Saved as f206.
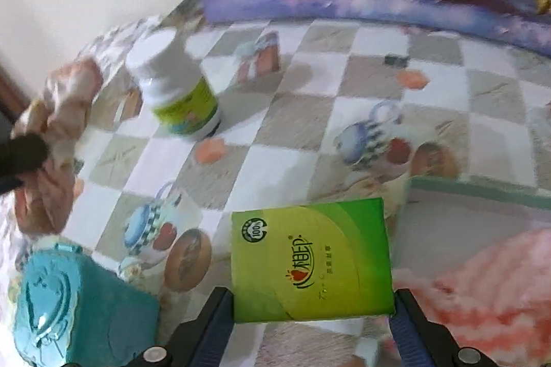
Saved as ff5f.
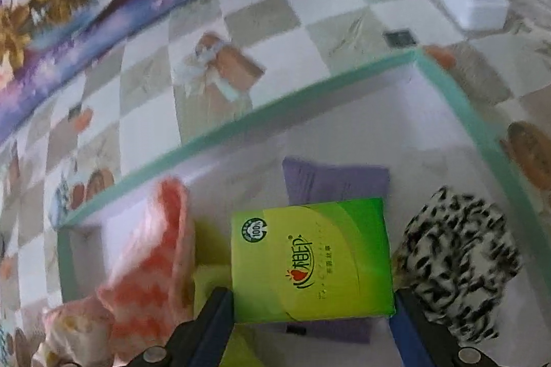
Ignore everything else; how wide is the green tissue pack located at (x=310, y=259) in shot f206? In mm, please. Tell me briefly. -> The green tissue pack located at (x=310, y=259) in shot f206 measures 62 mm across.
